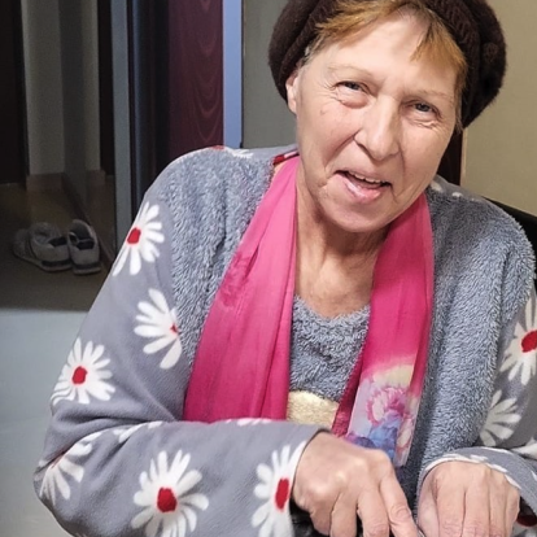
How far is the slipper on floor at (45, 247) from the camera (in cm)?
347.7
